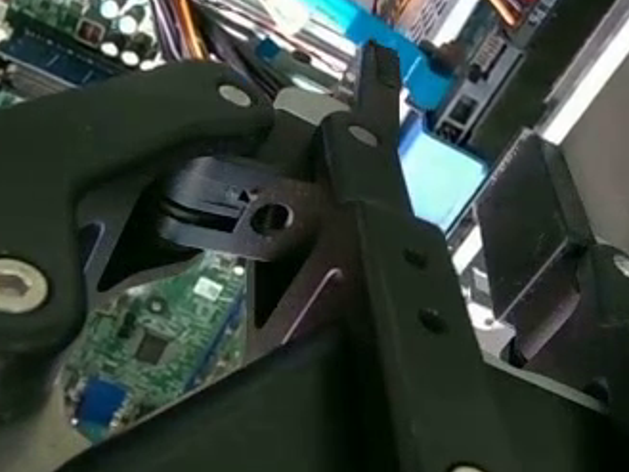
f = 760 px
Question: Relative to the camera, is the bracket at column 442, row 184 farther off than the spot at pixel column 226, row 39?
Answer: no

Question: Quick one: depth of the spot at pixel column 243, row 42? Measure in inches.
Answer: 11.3 in

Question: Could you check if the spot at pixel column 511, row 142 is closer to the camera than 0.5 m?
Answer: yes

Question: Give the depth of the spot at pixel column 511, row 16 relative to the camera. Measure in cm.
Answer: 17.5 cm

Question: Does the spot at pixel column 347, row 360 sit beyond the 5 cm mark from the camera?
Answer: yes

